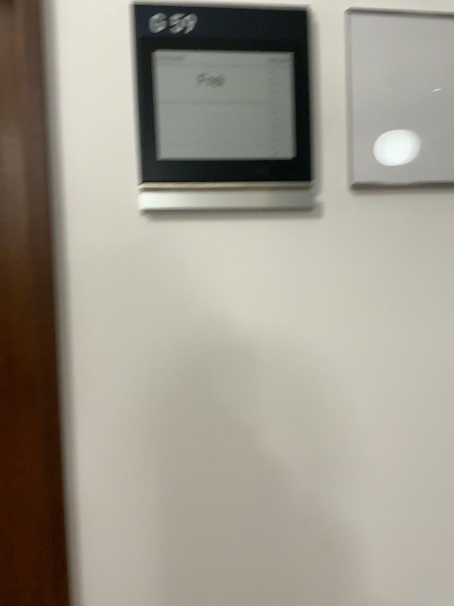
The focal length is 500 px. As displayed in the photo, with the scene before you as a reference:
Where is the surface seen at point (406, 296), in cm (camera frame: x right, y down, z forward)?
(23, 0, 65)

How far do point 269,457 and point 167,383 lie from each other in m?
0.16

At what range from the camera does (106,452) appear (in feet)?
2.00

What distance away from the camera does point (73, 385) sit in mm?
601

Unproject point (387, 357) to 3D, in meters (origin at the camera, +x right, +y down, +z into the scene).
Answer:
(0.21, 0.08, 0.65)

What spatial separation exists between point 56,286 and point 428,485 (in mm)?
540

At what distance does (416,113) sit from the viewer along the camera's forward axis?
0.64m

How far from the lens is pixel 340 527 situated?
2.15 feet

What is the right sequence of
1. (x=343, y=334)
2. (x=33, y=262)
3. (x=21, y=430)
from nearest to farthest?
(x=33, y=262)
(x=343, y=334)
(x=21, y=430)

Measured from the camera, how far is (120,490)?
0.61 metres

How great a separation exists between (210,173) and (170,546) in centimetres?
46

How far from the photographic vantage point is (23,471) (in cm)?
86

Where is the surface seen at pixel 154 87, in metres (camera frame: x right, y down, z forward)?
(-0.08, -0.24, 0.59)

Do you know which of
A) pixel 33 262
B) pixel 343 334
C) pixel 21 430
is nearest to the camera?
pixel 33 262

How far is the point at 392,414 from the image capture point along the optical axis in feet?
2.15

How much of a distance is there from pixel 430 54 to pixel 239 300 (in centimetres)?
39

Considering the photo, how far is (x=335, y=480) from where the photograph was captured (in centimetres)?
65

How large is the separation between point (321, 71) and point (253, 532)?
1.91 ft

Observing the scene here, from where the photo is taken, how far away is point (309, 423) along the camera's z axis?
0.64 meters

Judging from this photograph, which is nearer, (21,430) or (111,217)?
(111,217)

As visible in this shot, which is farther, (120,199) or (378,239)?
(378,239)

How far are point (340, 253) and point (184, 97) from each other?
267 millimetres
